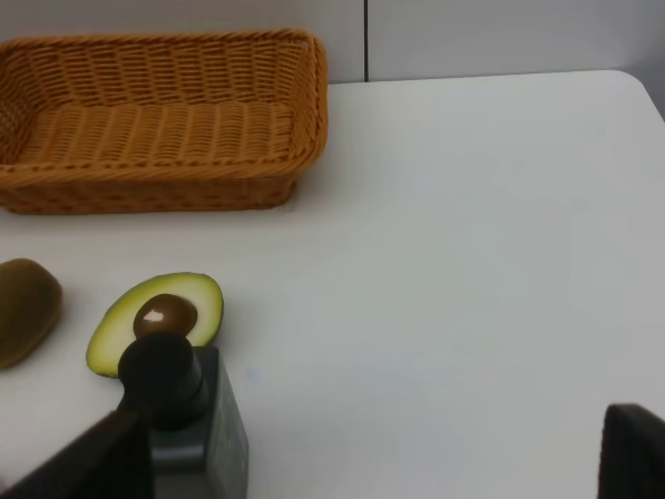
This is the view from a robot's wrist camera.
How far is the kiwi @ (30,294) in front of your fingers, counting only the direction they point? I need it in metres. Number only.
0.323
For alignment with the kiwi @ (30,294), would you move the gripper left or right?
left
